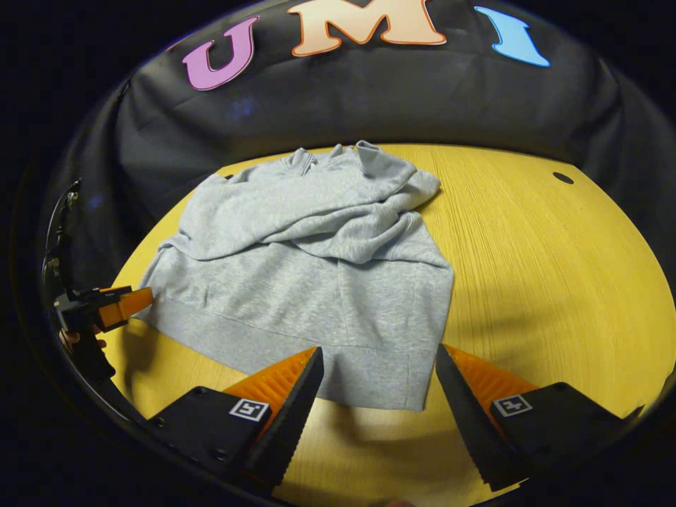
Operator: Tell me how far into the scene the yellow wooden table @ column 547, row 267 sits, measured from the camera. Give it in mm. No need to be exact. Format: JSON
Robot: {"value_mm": 173}
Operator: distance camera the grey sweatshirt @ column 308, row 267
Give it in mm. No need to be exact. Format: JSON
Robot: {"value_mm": 242}
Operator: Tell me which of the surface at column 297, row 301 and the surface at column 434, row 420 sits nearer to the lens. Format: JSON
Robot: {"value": "surface at column 434, row 420"}
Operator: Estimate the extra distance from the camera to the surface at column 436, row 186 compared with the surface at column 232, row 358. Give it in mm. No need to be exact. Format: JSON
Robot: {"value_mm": 124}
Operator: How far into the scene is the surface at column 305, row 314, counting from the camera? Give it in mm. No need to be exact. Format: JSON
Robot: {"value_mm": 202}
